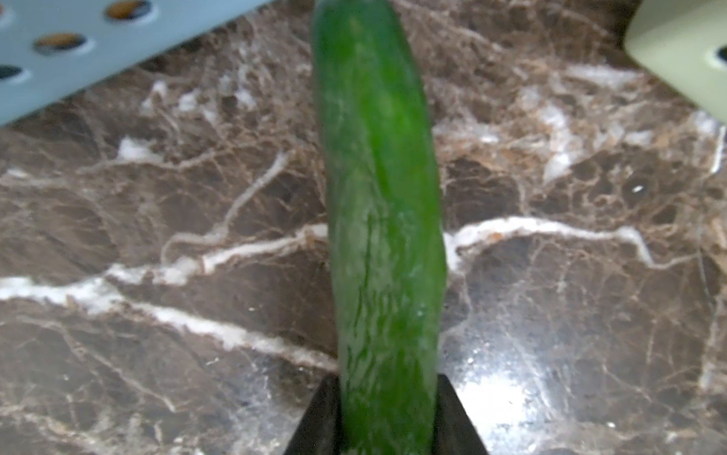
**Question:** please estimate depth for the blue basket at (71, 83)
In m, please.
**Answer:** The camera is 0.082m from the blue basket at (71, 83).

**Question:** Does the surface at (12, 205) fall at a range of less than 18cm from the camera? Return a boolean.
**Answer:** true

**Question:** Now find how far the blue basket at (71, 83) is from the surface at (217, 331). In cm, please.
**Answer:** approx 6.9cm

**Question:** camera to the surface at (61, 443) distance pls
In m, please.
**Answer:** That's 0.107m.

